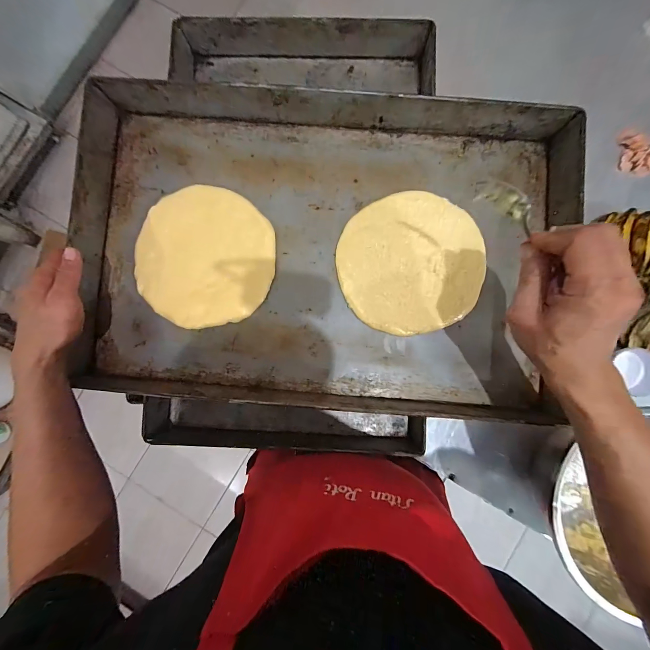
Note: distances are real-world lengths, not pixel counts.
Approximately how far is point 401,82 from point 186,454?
1.674m

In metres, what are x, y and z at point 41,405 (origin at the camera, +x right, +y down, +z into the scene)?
(-0.314, 0.089, 0.346)

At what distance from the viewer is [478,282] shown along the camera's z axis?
442 mm

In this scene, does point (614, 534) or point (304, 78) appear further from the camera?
point (304, 78)

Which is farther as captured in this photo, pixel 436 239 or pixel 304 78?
pixel 304 78

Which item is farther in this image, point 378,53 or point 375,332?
point 378,53

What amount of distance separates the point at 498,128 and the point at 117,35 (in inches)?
89.81

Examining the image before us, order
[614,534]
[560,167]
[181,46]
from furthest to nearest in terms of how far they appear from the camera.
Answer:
[181,46] → [560,167] → [614,534]

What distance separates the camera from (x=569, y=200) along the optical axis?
418 millimetres

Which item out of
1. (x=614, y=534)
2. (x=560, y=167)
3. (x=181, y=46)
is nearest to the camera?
(x=614, y=534)

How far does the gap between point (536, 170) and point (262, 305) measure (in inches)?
17.74

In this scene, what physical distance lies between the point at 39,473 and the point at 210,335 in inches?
9.29

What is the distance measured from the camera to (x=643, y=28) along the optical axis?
58.8 cm

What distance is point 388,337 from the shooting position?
0.450 metres

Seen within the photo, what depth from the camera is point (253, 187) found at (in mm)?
473

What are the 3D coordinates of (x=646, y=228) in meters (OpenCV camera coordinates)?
(0.525, -0.158, 0.510)

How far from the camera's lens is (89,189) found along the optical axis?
43.8cm

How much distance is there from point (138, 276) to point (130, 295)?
1.45 inches

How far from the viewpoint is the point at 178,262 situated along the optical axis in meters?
0.457

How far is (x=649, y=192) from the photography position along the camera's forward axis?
1.915 feet

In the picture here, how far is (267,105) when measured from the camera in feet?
1.456

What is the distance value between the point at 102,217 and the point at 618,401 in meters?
0.658

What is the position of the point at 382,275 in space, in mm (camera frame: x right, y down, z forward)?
(82, -71, 448)
